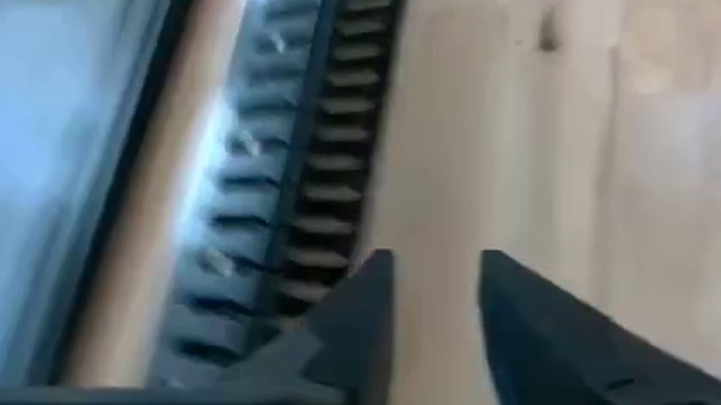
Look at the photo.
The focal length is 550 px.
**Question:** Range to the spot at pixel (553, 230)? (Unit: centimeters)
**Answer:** 19.3 centimeters

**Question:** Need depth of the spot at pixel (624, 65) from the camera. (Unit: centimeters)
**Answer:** 20.0 centimeters

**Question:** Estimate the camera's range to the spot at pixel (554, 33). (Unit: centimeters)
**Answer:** 21.7 centimeters

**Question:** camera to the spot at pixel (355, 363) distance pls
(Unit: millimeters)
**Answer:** 65 millimeters

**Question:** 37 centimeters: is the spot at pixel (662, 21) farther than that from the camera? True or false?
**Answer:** false

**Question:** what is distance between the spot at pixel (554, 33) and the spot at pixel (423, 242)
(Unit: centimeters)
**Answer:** 10.1 centimeters

